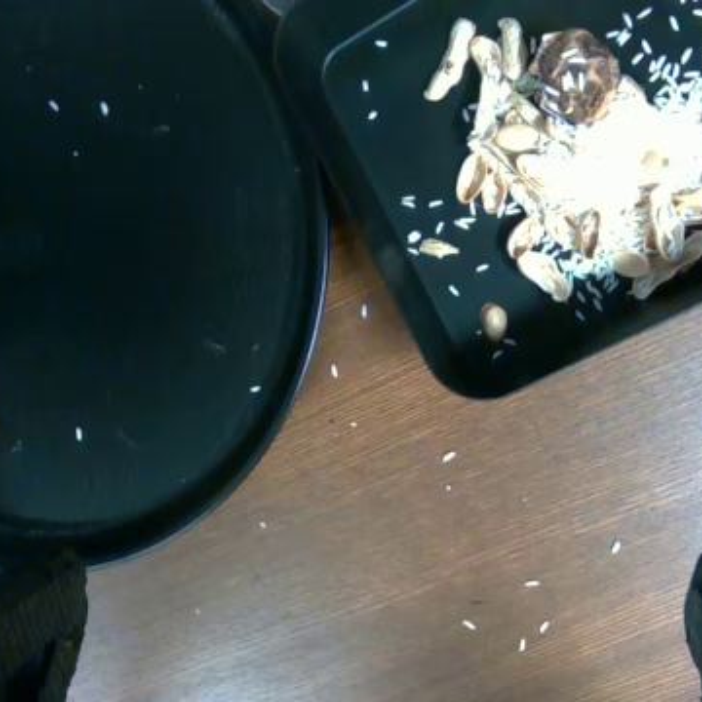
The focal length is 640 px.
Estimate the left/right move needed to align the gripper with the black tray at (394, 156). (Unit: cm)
0.4 centimetres to the right
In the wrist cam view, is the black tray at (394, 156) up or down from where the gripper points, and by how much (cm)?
3.0 centimetres up
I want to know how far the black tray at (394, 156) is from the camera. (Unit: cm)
roughly 30.0 centimetres
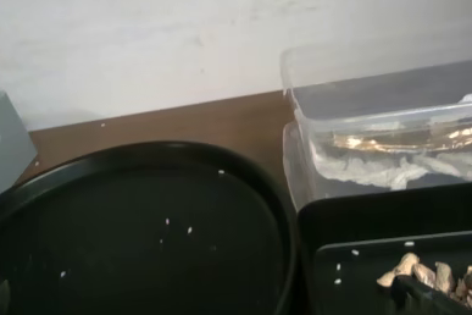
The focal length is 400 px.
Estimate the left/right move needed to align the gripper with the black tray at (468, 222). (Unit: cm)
20.7 centimetres to the right
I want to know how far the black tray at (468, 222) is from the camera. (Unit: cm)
roughly 29.9 centimetres
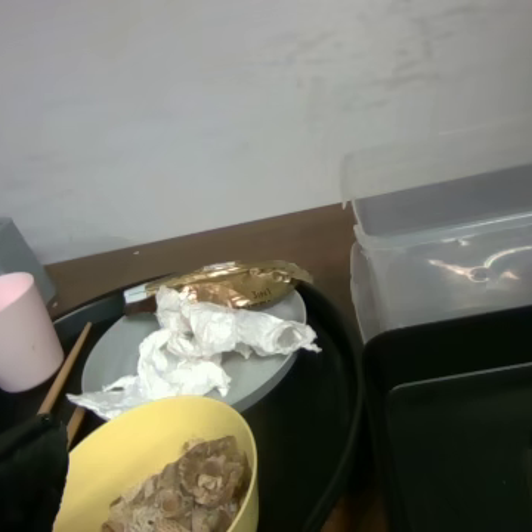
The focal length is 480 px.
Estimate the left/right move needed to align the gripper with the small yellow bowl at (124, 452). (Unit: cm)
10.2 centimetres to the left
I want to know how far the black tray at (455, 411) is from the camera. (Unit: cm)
roughly 29.8 centimetres
